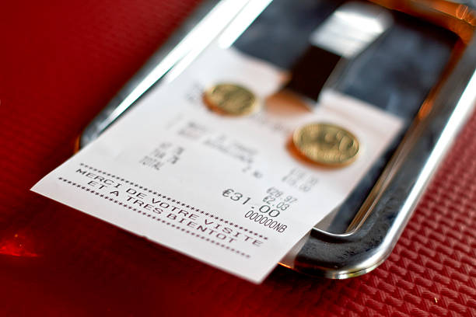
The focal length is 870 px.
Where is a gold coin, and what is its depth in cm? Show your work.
Location: (326, 144)
Endpoints: (292, 136), (358, 151)
Size in the image = sqrt((358 - 292)^2 + (151 - 136)^2) = 68 px
Real size: about 2.4 cm
Depth = focal length * real size / size in the image = 870 * 2.4 / 68 = 30.7 cm
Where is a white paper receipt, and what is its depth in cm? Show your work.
Location: (218, 168)
Endpoints: (32, 189), (383, 149)
Size in the image = sqrt((383 - 32)^2 + (189 - 149)^2) = 353 px
Real size: about 11.9 cm
Depth = focal length * real size / size in the image = 870 * 11.9 / 353 = 29.3 cm
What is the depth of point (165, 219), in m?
0.269
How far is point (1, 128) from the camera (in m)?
0.307
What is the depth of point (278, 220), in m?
0.278
